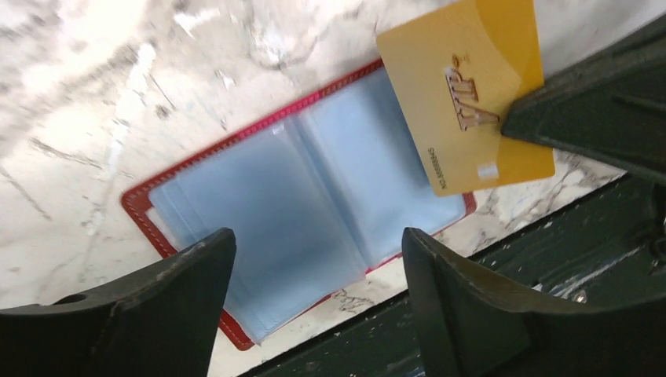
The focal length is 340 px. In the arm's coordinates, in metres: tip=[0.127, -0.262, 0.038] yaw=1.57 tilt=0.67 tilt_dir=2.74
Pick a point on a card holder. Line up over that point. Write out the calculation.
Card holder: at (311, 181)
Where the gripper would land: (307, 218)
Gap right in the image ≈ 0.002 m
Gap up in the image ≈ 0.019 m
Image right, in the arm's axes = (cos(yaw), sin(yaw)) = (cos(1.57), sin(1.57)) = (0.001, 1.000)
Image up, in the arm's axes = (-sin(yaw), cos(yaw)) = (-1.000, 0.001)
Move = gap right × image right + gap up × image up = 0.002 × (0.001, 1.000) + 0.019 × (-1.000, 0.001) = (-0.019, 0.002) m
Goal = tip + move = (0.127, -0.262) + (-0.019, 0.002) = (0.108, -0.260) m
Distance to move = √((-0.019)² + 0.002²) = 0.019 m
Lined up already (within 0.02 m)? 0.019 < 0.02, so yes
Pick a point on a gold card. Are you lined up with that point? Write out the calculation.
Gold card: at (461, 56)
Where the gripper would land: (307, 218)
Gap right in the image ≈ 0.053 m
Gap up in the image ≈ 0.074 m
Image right, in the arm's axes = (cos(yaw), sin(yaw)) = (cos(1.57), sin(1.57)) = (0.001, 1.000)
Image up, in the arm's axes = (-sin(yaw), cos(yaw)) = (-1.000, 0.001)
Move = gap right × image right + gap up × image up = 0.053 × (0.001, 1.000) + 0.074 × (-1.000, 0.001) = (-0.074, 0.053) m
Goal = tip + move = (0.127, -0.262) + (-0.074, 0.053) = (0.053, -0.209) m
Distance to move = √((-0.074)² + 0.053²) = 0.091 m
Lined up (within 0.02 m)? 0.091 ≥ 0.02, so no
